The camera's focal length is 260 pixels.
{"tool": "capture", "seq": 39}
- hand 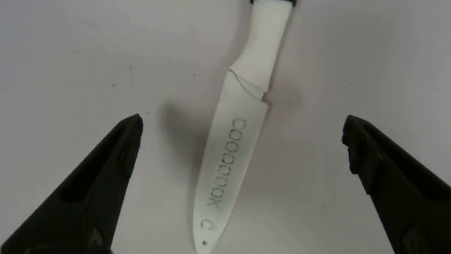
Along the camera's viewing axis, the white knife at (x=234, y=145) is 0.139 m out.
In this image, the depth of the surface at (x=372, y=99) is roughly 0.146 m.
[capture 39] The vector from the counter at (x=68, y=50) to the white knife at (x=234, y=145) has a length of 0.098 m.
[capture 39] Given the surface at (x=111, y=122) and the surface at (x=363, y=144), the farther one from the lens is the surface at (x=111, y=122).
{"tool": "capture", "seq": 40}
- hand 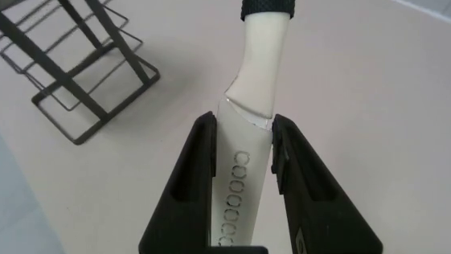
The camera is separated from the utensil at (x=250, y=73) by 0.103 m.
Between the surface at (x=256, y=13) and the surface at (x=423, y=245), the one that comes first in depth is the surface at (x=256, y=13).
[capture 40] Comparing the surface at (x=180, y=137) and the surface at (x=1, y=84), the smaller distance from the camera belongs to the surface at (x=180, y=137).
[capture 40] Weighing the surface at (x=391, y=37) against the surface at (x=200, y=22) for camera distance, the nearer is the surface at (x=391, y=37).
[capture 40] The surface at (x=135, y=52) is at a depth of 0.412 m.
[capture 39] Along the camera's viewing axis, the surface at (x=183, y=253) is 0.163 m out.
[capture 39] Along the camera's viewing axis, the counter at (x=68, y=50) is 0.131 m out.
